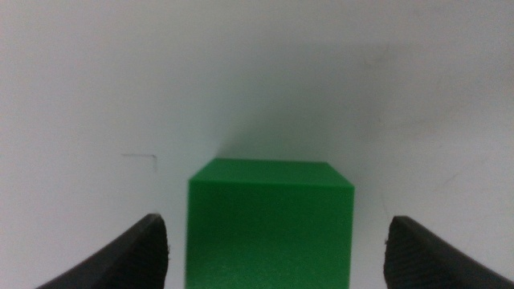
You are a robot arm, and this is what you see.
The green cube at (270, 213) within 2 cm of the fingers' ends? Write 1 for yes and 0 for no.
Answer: 1
